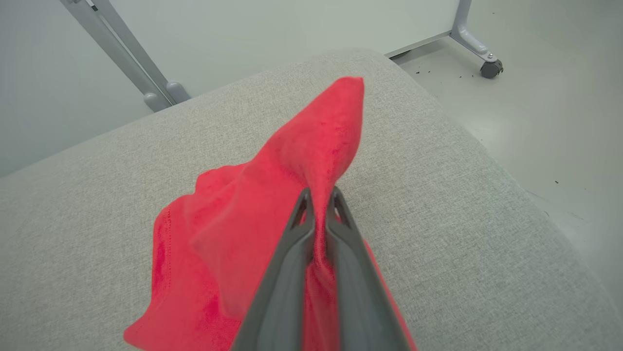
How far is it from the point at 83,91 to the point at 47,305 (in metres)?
0.552

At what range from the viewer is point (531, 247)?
17.7 cm

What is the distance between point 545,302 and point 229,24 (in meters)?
0.684

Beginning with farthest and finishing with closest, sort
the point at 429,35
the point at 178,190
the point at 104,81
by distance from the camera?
the point at 429,35
the point at 104,81
the point at 178,190

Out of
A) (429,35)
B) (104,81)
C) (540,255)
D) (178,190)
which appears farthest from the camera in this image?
(429,35)

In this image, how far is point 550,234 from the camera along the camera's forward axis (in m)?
0.180

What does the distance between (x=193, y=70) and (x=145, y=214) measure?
1.604 ft

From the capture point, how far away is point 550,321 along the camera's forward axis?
0.152m

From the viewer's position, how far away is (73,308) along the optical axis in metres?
0.196

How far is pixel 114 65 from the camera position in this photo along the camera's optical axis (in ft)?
1.729

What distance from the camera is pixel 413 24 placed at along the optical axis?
0.707 metres

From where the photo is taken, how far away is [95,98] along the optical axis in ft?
1.842

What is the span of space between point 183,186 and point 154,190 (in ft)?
0.105

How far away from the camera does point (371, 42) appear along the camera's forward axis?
706 millimetres

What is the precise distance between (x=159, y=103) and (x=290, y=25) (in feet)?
1.288

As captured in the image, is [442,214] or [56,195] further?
[56,195]

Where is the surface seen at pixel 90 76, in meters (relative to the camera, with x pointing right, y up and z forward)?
(-0.503, 0.224, 0.525)

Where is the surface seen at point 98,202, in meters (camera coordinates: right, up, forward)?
(-0.229, -0.029, 0.252)

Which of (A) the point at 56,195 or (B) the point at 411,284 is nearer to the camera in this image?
(B) the point at 411,284

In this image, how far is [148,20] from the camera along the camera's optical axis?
0.493m

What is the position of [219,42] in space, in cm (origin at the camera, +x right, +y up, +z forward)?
(-22.1, 31.9, 57.0)

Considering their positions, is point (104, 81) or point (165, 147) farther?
point (104, 81)

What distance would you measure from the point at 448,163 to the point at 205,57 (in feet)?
1.971
